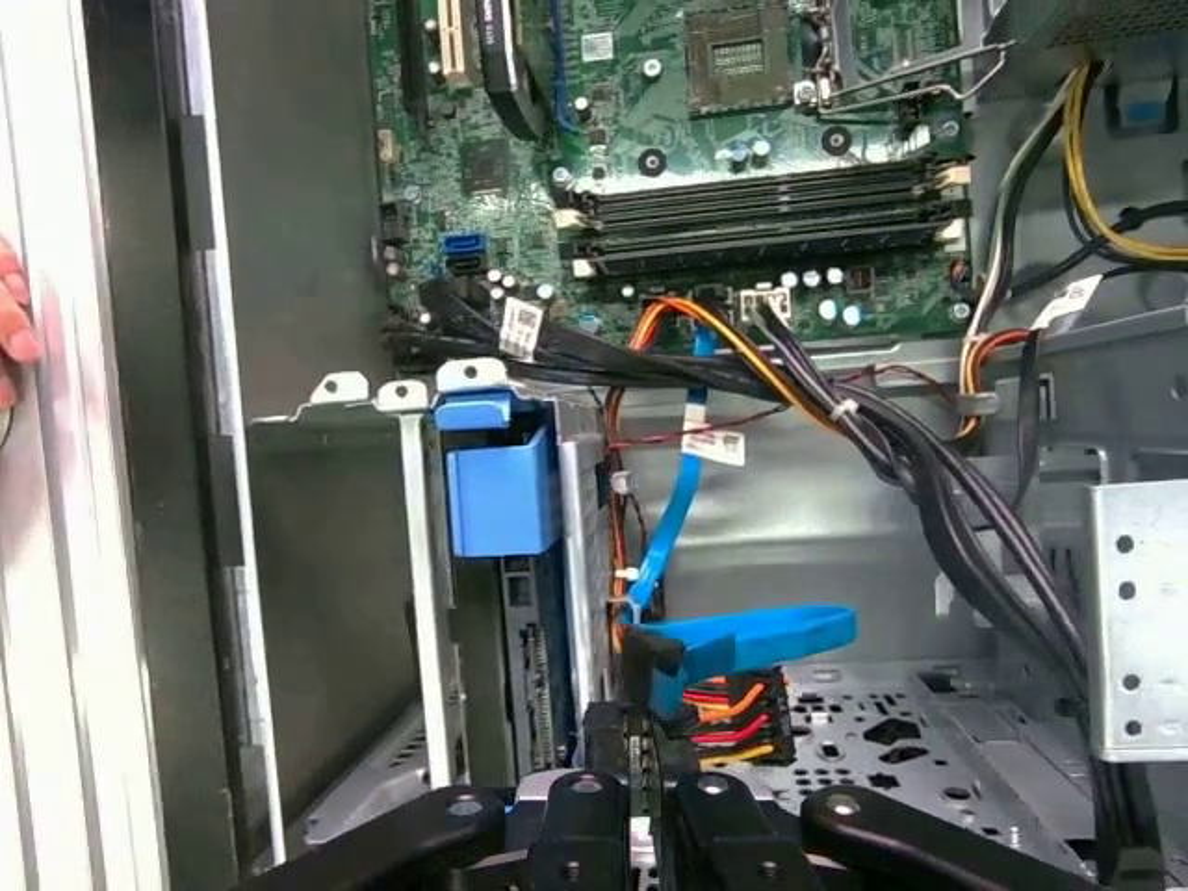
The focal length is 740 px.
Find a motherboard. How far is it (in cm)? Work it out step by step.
Pixel: (591, 156)
Edges: (379, 171), (968, 171)
Size in the image = 968 - 379 = 589 px
Physical size ~ 24.1 cm
Distance = focal length * physical size / size in the image = 740 * 24.1 / 589 = 30.3 cm
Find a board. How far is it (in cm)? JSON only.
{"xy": [459, 175], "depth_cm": 32.0}
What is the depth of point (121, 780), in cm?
37.7
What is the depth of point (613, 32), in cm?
30.9
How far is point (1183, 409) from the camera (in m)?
0.177
